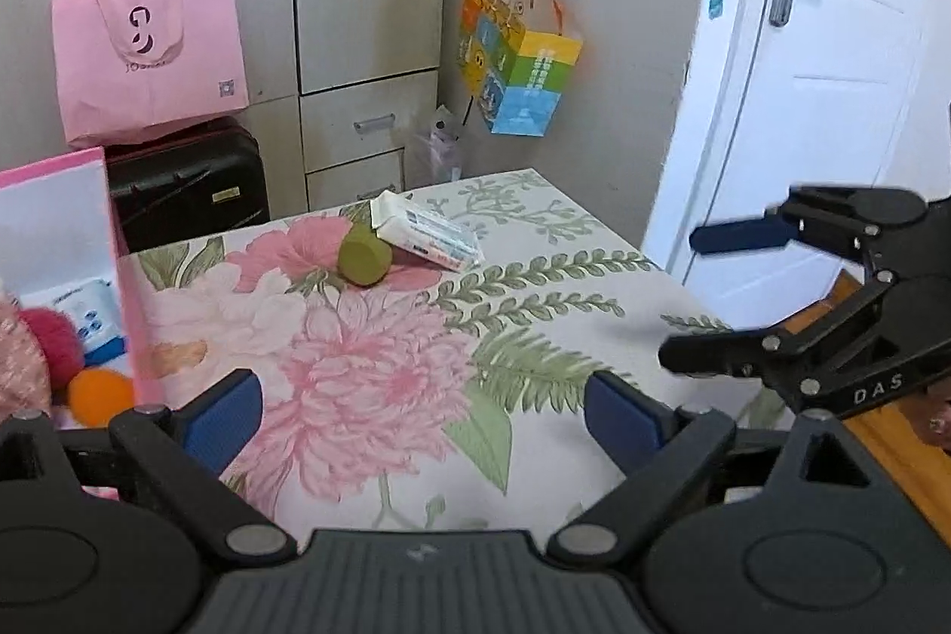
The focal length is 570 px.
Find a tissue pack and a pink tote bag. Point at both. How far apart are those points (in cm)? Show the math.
Tissue pack: at (427, 233), depth ≈ 41.3 cm
Pink tote bag: at (148, 52), depth ≈ 79.3 cm
Difference in the image plane ≈ 53.1 cm
Depth difference = 79.3 − 41.3 = 38.0 cm
Straight-line distance = √(difference in the image plane² + depth difference²) = √(53.1² + 38.0²) = 65.3 cm
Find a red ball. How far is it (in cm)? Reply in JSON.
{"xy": [53, 335], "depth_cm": 27.3}
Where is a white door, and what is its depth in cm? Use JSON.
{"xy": [826, 44], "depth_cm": 76.6}
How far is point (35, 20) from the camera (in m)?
0.740
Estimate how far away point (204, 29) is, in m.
0.824
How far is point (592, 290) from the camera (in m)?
0.428
